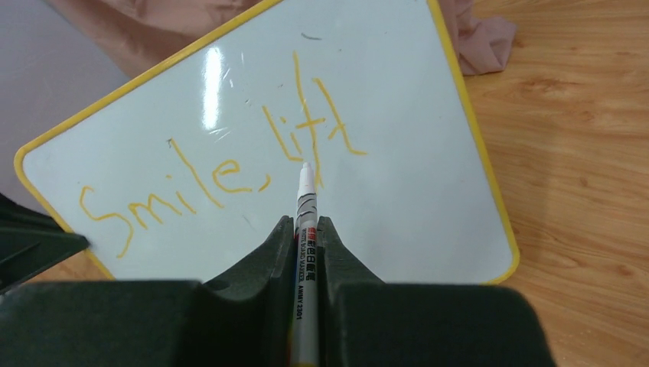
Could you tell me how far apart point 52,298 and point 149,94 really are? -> I'd say 9.3 inches.
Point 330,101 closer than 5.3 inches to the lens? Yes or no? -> no
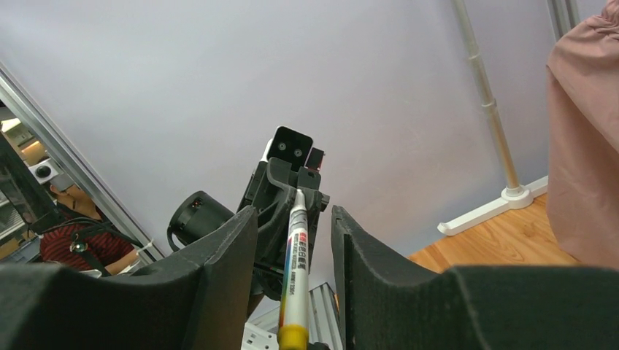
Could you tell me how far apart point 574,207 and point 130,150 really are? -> I'd say 30.4 inches.
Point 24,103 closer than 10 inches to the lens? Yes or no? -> no
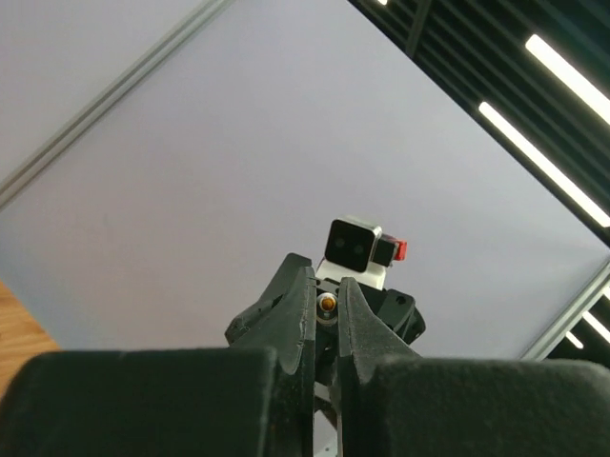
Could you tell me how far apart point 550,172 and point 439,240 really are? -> I'd say 93.8 inches.
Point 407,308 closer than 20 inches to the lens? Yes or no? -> yes
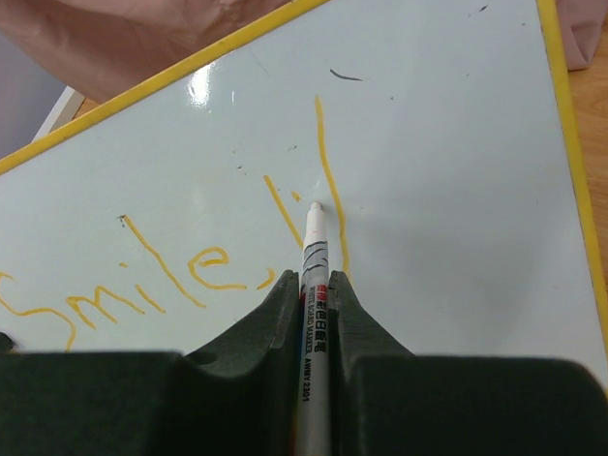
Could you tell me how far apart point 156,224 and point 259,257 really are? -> I'd say 2.1 inches.
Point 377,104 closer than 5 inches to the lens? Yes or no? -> no
